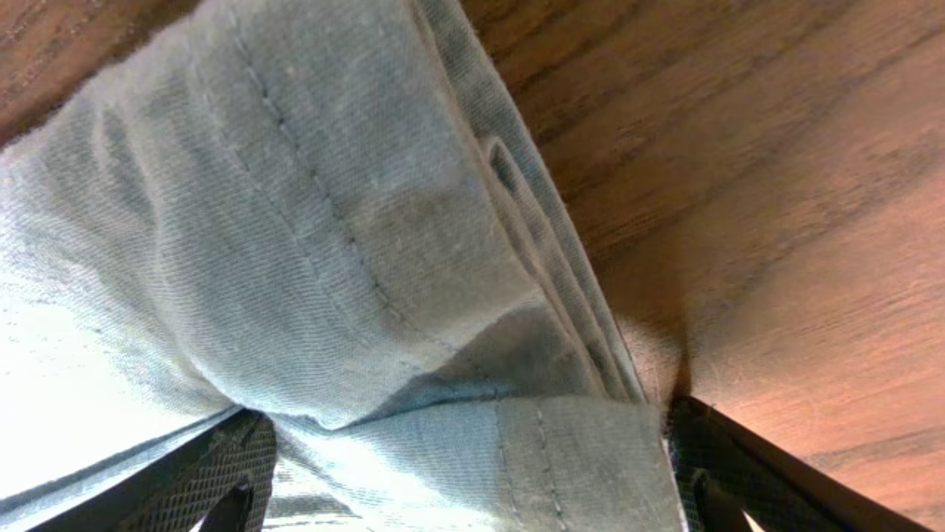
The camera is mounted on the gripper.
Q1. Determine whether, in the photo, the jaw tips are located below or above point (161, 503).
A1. The jaw tips appear above point (161, 503) in the photo.

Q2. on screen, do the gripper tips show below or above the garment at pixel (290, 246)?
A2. In the picture, the gripper tips are below the garment at pixel (290, 246).

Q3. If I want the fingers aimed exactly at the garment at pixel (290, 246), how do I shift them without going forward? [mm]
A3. Roughly 26 millimetres left and 44 millimetres up.

